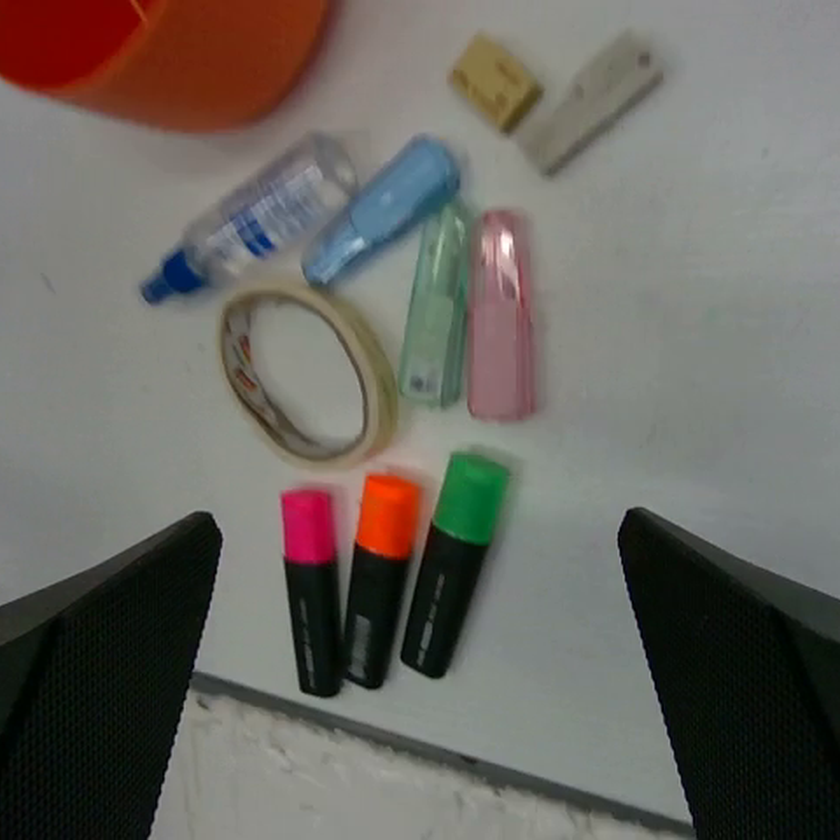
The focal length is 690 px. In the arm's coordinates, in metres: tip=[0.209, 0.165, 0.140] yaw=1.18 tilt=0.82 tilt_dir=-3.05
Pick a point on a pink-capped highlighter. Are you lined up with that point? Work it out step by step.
Pink-capped highlighter: at (503, 375)
Spot straight below the gripper: (582, 420)
Offset right in the image ~ -0.029 m
Offset up in the image ~ 0.018 m
Image right, in the arm's axes = (cos(yaw), sin(yaw)) = (cos(1.18), sin(1.18)) = (0.381, 0.925)
Image up, in the arm's axes = (-sin(yaw), cos(yaw)) = (-0.925, 0.381)
Move = offset right * image right + offset up * image up = -0.029 * (0.381, 0.925) + 0.018 * (-0.925, 0.381) = (-0.028, -0.020) m
Target = tip + move = (0.209, 0.165) + (-0.028, -0.020) = (0.181, 0.145) m
Length of the move = sqrt((-0.028)**2 + (-0.020)**2) = 0.034 m
Lined up (within 0.02 m)? 0.034 >= 0.02, so no
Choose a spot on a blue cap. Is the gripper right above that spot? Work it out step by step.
Blue cap: at (175, 279)
Spot straight below the gripper: (582, 420)
Offset right in the image ~ -0.193 m
Offset up in the image ~ 0.059 m
Image right, in the arm's axes = (cos(yaw), sin(yaw)) = (cos(1.18), sin(1.18)) = (0.381, 0.925)
Image up, in the arm's axes = (-sin(yaw), cos(yaw)) = (-0.925, 0.381)
Move = offset right * image right + offset up * image up = -0.193 * (0.381, 0.925) + 0.059 * (-0.925, 0.381) = (-0.128, -0.156) m
Target = tip + move = (0.209, 0.165) + (-0.128, -0.156) = (0.081, 0.009) m
Length of the move = sqrt((-0.128)**2 + (-0.156)**2) = 0.202 m
Lined up (within 0.02 m)? 0.202 >= 0.02, so no
